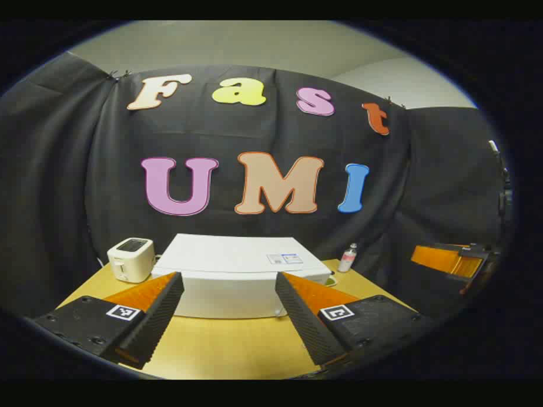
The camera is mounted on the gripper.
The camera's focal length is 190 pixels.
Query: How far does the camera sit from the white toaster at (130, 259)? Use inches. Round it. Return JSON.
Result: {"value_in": 18}
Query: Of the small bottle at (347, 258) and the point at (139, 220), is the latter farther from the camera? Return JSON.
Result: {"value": false}
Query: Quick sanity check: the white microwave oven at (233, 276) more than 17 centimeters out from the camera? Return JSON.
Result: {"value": true}
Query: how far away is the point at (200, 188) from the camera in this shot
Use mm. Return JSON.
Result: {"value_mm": 662}
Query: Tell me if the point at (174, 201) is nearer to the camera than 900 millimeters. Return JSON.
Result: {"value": true}
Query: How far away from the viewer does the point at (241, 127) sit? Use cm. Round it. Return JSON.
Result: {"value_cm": 66}
